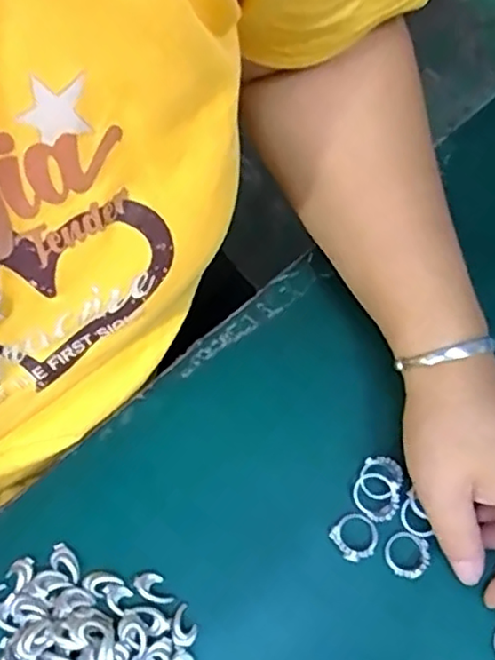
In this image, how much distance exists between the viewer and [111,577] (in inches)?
12.38

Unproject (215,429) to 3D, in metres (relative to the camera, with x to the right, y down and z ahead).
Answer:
(-0.017, 0.054, 0.348)

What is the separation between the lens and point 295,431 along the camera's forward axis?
348mm

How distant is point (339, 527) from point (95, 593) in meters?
0.124

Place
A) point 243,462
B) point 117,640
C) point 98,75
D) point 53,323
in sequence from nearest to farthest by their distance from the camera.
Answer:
point 98,75 < point 53,323 < point 117,640 < point 243,462

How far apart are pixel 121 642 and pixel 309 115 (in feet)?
0.863

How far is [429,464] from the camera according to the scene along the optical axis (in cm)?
29.8

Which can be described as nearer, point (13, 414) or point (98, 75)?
point (98, 75)

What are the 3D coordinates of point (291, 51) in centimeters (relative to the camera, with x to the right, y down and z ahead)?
(2.0, -12.0, 28.9)

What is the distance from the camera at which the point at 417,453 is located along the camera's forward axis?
30.4cm

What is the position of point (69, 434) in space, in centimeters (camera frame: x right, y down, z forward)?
(-8.8, 5.2, 32.2)

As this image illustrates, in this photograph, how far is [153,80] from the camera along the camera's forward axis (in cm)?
20.4

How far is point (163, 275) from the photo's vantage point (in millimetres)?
261

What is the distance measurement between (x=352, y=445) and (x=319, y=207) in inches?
4.95

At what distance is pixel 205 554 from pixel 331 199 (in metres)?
0.189

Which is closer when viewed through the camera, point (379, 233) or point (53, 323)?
point (53, 323)

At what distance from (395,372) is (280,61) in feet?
0.539

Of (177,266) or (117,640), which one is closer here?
(177,266)

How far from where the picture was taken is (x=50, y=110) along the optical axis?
0.638 ft

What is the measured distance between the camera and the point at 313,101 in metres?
0.308

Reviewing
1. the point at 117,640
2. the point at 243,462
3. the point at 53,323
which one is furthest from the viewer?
the point at 243,462

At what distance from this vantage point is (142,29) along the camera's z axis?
0.189m

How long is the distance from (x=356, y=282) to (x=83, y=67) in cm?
18.9
